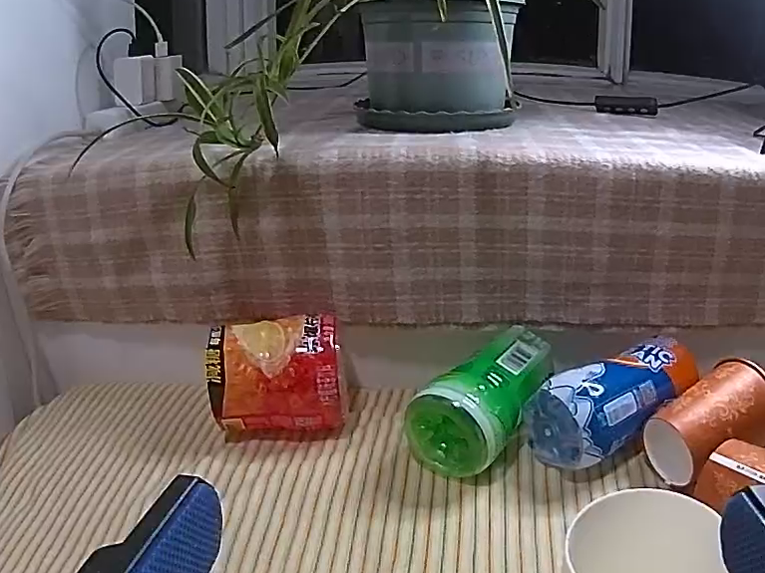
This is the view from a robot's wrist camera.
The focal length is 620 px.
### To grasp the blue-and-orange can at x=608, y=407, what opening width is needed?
Approximately 6.4 centimetres

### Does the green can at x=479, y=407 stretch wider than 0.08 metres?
No

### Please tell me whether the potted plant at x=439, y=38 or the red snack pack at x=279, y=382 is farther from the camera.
The potted plant

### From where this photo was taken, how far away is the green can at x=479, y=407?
Approximately 38.2 centimetres

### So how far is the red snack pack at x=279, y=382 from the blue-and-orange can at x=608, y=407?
Approximately 22.1 centimetres

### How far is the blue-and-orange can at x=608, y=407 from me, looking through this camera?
Approximately 38.6 centimetres

